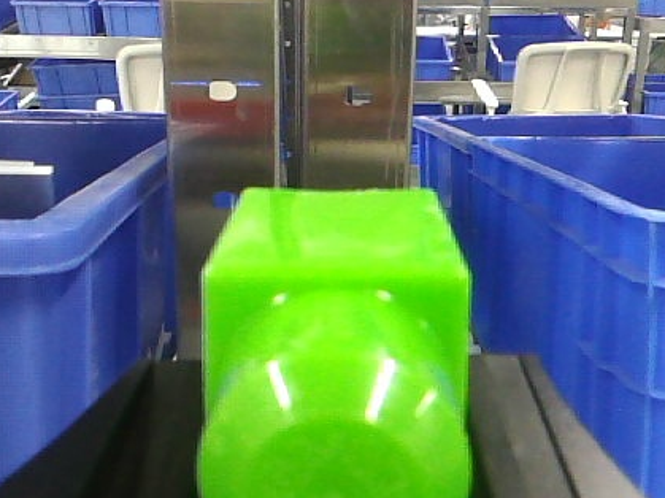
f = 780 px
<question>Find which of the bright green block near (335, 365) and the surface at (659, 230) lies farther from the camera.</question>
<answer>The surface at (659, 230).</answer>
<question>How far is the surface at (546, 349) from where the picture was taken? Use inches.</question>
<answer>17.8 in.</answer>
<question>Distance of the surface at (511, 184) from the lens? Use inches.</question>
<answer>17.4 in.</answer>
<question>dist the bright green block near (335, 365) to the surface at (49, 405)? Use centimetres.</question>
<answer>24.1 cm.</answer>
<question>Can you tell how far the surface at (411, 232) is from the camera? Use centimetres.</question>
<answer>10.2 cm.</answer>
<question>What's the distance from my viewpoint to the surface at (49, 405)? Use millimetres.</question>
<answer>294 mm.</answer>
